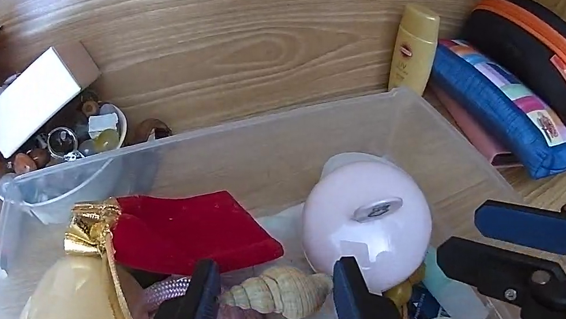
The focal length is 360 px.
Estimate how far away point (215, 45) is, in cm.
27.2
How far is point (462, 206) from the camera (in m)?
0.19
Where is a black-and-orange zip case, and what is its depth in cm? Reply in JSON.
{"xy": [538, 48], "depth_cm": 24.1}
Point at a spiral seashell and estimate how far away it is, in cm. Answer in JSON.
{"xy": [278, 296], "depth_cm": 12.3}
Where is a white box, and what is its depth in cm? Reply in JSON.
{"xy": [36, 99], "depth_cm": 17.1}
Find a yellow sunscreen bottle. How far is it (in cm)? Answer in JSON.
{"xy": [414, 48], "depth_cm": 29.7}
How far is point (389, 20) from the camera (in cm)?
31.7
